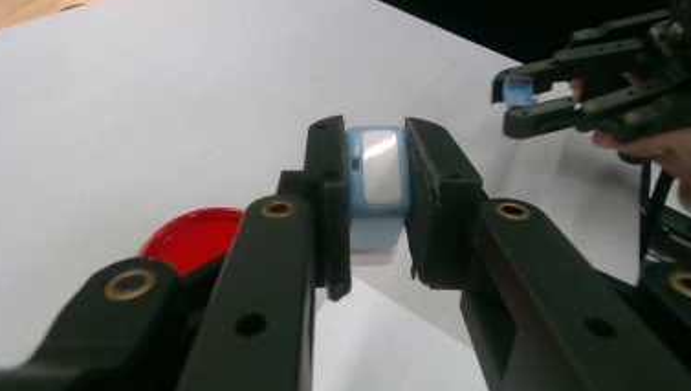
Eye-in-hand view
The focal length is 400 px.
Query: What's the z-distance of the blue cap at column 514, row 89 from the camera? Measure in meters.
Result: 0.256 meters
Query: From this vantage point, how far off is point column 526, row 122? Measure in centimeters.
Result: 24.2 centimeters
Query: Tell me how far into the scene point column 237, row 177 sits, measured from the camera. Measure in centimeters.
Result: 25.7 centimeters
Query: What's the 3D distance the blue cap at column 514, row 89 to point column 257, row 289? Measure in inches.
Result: 9.7 inches
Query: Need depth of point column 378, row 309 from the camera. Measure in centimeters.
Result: 21.8 centimeters
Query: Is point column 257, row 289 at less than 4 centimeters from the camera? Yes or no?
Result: No
